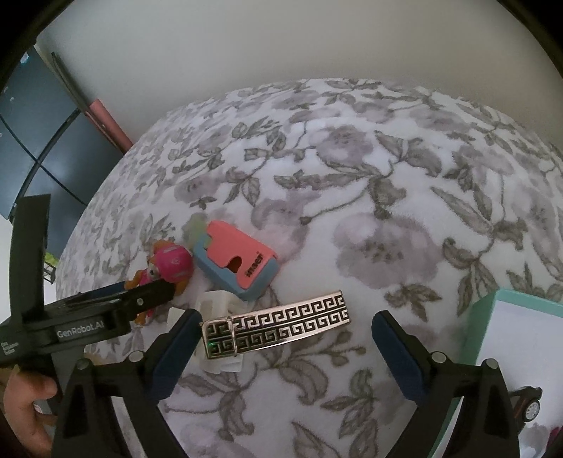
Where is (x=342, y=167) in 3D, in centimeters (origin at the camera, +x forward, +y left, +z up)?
(18.3, -5.4, 5.5)

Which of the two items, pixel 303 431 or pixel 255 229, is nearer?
pixel 303 431

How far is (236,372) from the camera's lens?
0.121m

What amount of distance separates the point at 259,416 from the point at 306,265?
10.9cm

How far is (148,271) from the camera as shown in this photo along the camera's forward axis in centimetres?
15.9

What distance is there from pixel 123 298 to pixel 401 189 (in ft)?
0.695

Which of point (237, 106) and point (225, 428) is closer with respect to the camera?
point (225, 428)

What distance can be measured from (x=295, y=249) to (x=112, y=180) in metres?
0.616

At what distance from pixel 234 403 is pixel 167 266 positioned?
0.372ft

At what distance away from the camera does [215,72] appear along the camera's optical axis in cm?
44.4

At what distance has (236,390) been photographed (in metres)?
0.114

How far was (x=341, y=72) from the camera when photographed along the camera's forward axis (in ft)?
1.018

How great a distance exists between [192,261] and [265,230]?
0.242 ft

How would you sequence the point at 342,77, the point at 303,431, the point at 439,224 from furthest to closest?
the point at 342,77, the point at 439,224, the point at 303,431

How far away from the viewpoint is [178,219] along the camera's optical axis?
0.229 metres

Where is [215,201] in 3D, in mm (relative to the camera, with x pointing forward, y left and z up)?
(219, 68, 30)

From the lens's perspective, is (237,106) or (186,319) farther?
(237,106)

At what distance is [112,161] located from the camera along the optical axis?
3.617ft

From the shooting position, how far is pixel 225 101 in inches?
16.21

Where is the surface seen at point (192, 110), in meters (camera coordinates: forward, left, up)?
(0.483, 0.235, 0.319)

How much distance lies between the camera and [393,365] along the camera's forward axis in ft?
0.242

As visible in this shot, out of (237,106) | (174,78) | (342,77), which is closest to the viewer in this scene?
(342,77)

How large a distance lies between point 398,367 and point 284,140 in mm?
236
